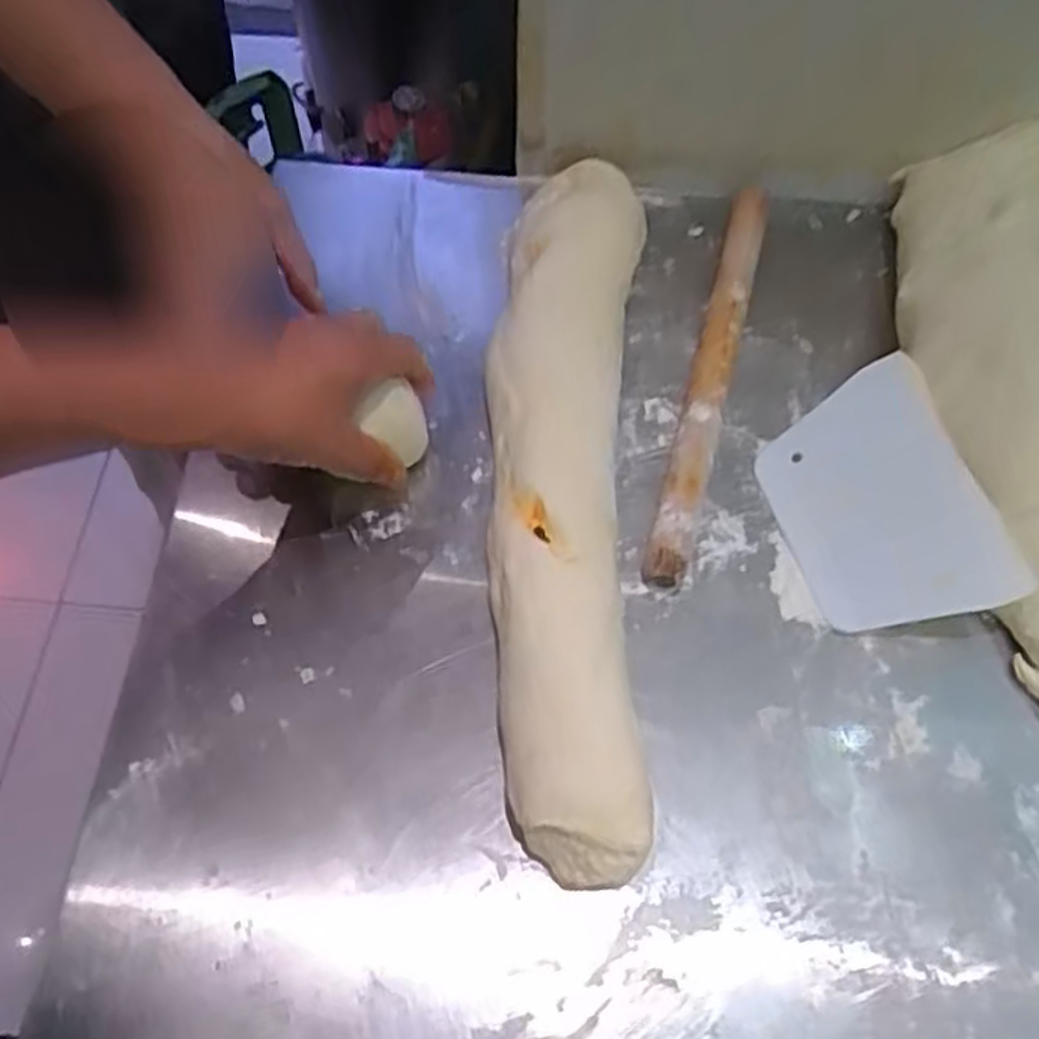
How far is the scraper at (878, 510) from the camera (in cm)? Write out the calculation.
Edges: (865, 366), (1000, 608)
Actual size ≈ 14.7 cm
Apparent size = √((1000 - 865)² + (608 - 366)²) = 277 px
Focal length ≈ 920 px
Depth = focal length · actual size / apparent size = 920 · 14.7 / 277 = 48.8 cm
